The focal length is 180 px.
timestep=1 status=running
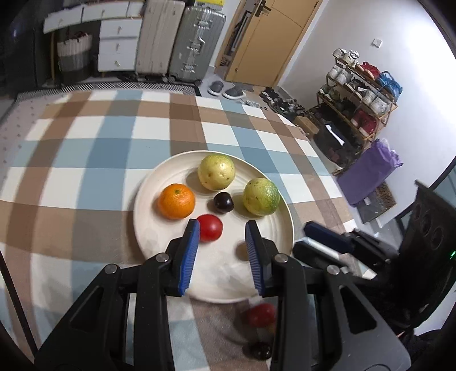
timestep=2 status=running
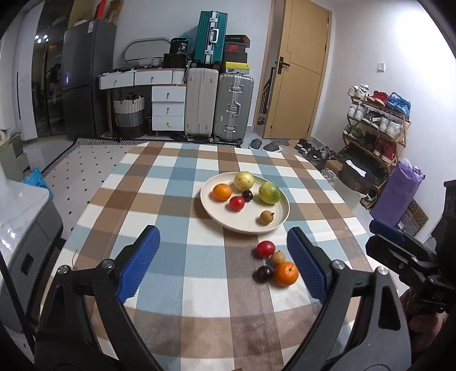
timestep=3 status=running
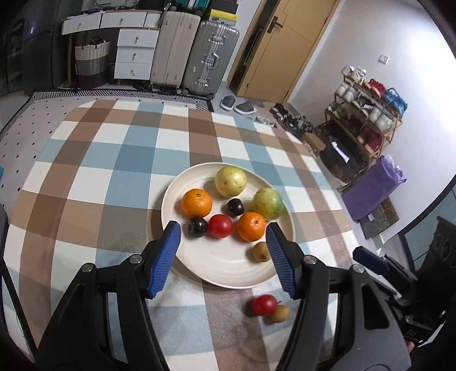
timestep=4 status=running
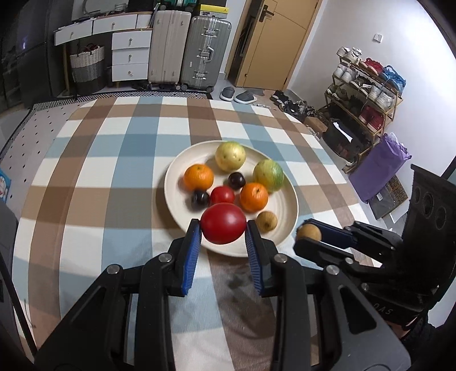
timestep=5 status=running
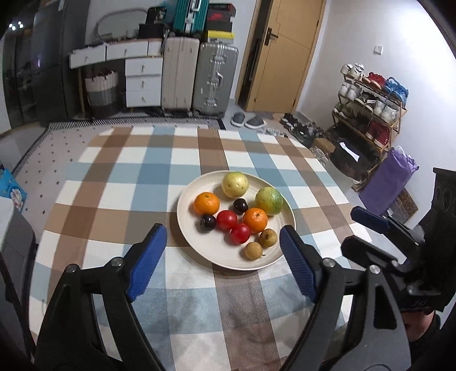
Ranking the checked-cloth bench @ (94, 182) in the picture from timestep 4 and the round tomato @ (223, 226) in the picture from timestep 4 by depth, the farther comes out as the checked-cloth bench.
